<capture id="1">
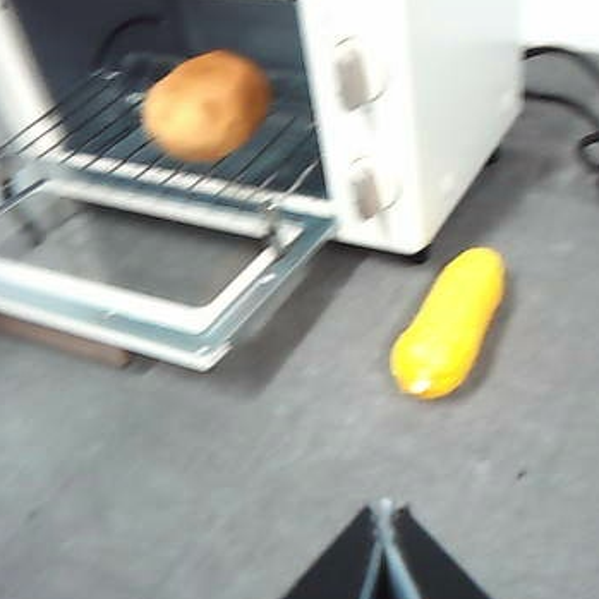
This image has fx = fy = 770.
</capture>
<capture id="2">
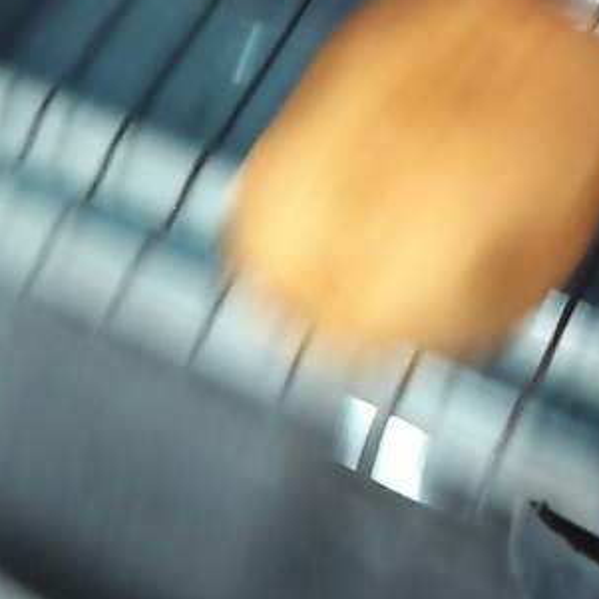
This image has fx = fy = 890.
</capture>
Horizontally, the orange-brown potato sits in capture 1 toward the left.
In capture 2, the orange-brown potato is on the right.
